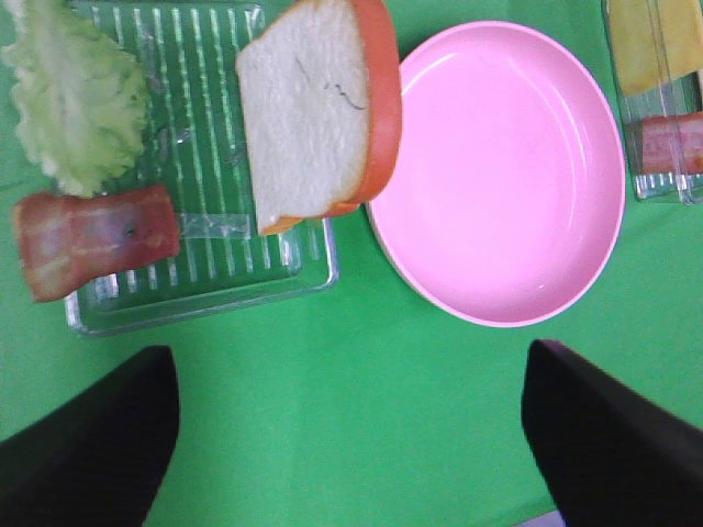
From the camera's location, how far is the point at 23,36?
0.231m

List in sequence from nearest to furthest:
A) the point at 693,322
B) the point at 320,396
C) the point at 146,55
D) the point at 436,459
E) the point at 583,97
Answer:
the point at 146,55 < the point at 320,396 < the point at 436,459 < the point at 583,97 < the point at 693,322

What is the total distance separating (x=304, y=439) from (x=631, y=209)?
1.046 feet

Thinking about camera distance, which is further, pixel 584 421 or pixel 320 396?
pixel 320 396

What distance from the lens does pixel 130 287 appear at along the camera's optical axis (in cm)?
30.5

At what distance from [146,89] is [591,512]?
0.300m

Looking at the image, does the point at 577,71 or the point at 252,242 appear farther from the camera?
the point at 577,71

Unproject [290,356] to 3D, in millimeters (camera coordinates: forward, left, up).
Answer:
(338, 37, -73)

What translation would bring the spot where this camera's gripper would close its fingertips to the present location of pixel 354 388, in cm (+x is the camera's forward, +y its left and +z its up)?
(23.2, -0.3, -6.5)

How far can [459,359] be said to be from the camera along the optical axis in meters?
0.383

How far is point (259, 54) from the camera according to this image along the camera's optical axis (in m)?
0.298

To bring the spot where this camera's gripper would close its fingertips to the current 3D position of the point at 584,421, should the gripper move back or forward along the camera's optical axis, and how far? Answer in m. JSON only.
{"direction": "back", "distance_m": 0.026}

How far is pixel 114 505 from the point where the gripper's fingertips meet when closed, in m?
0.051

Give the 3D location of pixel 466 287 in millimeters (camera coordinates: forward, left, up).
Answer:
(379, -82, -33)

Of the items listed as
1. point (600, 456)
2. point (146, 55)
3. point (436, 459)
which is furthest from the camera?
point (436, 459)

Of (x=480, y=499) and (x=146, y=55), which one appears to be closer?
(x=146, y=55)

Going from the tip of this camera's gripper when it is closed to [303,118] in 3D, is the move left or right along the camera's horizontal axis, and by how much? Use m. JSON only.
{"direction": "left", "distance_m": 0.022}

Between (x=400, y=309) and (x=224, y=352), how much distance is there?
0.119 metres

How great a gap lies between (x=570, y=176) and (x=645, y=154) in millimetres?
74

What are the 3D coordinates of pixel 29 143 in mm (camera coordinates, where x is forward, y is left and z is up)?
(229, 134, 40)

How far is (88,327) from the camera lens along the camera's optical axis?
0.255 meters

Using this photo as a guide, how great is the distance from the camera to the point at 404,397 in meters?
0.366

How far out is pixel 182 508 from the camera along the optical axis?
0.311 meters

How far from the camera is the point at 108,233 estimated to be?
0.298m

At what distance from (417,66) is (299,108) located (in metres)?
0.124

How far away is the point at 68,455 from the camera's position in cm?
7.7

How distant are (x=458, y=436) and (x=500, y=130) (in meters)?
0.220
